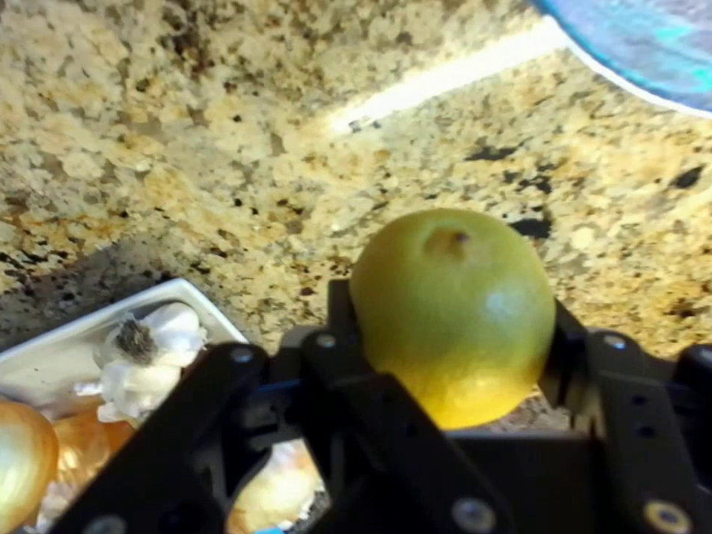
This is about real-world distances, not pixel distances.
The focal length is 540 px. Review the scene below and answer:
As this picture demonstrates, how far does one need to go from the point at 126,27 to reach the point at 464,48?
5.85 inches

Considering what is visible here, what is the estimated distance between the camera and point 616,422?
0.092 meters

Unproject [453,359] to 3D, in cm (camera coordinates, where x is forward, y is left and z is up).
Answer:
(12.8, -2.3, -2.2)

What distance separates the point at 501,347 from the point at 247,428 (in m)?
0.061

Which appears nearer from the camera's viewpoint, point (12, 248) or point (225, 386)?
point (225, 386)

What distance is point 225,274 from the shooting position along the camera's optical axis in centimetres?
32.8

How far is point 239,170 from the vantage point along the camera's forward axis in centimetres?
28.0

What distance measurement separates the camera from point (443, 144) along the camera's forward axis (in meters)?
0.287

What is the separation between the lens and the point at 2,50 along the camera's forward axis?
0.735ft

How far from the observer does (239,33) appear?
0.233 metres

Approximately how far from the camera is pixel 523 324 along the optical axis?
0.130 metres

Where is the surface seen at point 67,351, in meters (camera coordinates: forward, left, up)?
(0.336, 0.181, -0.053)

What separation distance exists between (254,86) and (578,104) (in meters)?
0.164

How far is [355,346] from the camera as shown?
12.4 cm

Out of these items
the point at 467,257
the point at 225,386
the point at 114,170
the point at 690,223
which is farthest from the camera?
the point at 690,223

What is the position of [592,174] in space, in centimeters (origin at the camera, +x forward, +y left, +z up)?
(31.6, -13.5, 5.3)

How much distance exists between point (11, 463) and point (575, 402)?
1.077 ft

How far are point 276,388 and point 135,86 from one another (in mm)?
186

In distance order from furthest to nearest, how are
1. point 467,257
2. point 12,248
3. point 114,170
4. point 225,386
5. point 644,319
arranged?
point 644,319, point 12,248, point 114,170, point 467,257, point 225,386

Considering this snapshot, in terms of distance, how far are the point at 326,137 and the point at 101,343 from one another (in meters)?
0.188

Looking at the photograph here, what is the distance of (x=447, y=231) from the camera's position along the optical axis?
0.136 meters

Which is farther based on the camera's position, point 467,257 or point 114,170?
point 114,170

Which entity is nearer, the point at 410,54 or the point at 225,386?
the point at 225,386
